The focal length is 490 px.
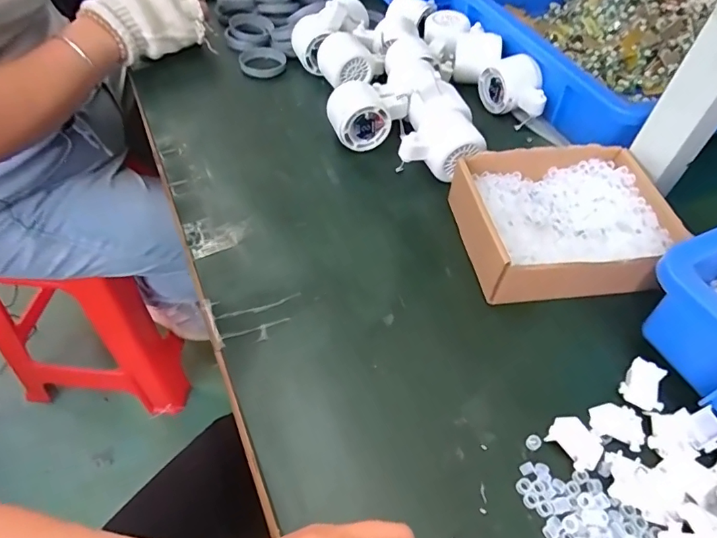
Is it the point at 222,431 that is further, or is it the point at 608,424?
the point at 222,431

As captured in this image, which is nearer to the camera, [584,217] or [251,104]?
[584,217]

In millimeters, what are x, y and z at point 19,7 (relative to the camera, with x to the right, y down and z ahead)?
(-375, -290, 538)

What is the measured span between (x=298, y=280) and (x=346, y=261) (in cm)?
5.0

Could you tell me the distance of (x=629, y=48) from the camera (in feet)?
2.131

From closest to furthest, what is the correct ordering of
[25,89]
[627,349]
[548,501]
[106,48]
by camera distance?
[548,501] < [627,349] < [25,89] < [106,48]

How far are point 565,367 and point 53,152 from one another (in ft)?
2.199

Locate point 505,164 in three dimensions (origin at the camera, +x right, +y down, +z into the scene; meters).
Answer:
(0.139, -0.099, 0.460)

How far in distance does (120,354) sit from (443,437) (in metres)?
0.898

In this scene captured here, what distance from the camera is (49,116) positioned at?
1.761ft

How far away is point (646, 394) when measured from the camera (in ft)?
1.153

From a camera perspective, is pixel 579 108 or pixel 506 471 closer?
pixel 506 471

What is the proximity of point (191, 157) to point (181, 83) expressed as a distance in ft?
0.472

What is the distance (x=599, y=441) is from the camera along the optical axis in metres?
0.328

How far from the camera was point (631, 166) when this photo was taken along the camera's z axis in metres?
0.449

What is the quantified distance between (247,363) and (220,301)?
0.062 m

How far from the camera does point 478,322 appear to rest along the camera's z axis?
39.3cm

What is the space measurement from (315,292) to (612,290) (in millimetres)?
251

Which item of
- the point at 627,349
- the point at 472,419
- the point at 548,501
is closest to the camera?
the point at 548,501

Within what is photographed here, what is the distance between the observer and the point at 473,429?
333 mm

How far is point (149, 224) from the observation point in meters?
0.684

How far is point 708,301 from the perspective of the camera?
1.090 feet

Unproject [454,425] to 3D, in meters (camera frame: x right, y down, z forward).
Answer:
(0.066, 0.107, 0.334)
